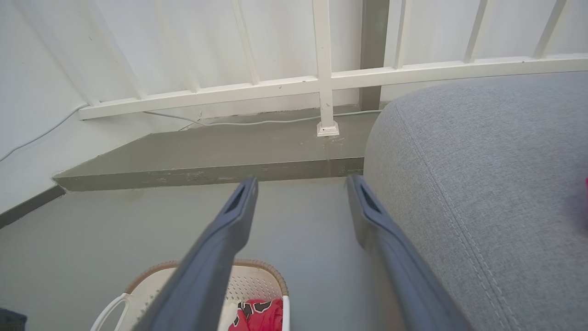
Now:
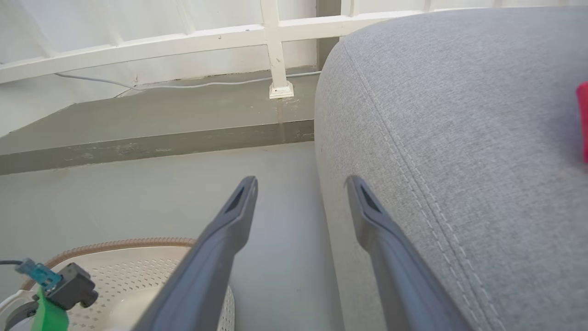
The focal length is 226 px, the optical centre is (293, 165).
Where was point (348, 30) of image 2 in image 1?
[392, 81]
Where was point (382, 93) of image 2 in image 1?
[434, 159]
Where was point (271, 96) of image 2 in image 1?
[318, 134]
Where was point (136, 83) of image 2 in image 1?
[199, 118]
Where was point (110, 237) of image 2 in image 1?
[180, 253]
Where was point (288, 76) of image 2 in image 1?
[334, 116]
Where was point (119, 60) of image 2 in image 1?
[196, 104]
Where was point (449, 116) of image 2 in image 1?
[490, 186]
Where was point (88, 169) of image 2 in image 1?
[160, 191]
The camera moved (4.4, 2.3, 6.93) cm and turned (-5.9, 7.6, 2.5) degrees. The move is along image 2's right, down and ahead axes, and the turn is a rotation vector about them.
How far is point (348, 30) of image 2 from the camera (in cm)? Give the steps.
In image 1: (392, 81)
Lens distortion: small
Without the rotation = (392, 81) rotated by (5.9, -7.6, -2.5) degrees = (357, 54)
Disparity in y = 54 − 30 = 24 px
Pixels from centre = 54 − 165 = -111 px
Depth = (focal length × move down − pixels from centre × move ahead) / disparity = (226 × 2.3 − (-111) × 6.93) / 24 = (519.8 − (-769.23)) / 24 = 1289.03 / 24 = 53.7 cm
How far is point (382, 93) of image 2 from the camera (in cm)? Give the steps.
In image 1: (434, 159)
Lens distortion: small
Without the rotation = (434, 159) rotated by (5.9, -7.6, -2.5) degrees = (396, 132)
Disparity in y = 132 − 93 = 39 px
Pixels from centre = 132 − 165 = -33 px
Depth = (focal length × move down − pixels from centre × move ahead) / disparity = (226 × 2.3 − (-33) × 6.93) / 39 = (519.8 − (-228.69)) / 39 = 748.49 / 39 = 19.2 cm
